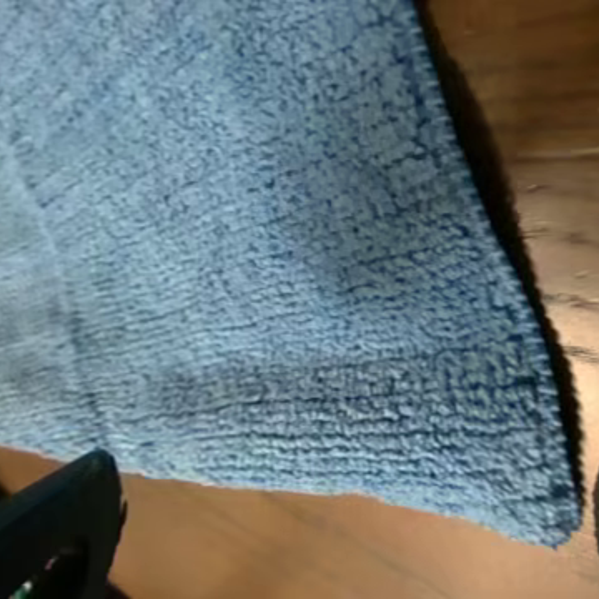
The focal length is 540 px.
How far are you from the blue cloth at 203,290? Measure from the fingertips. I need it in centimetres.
6.3 centimetres.
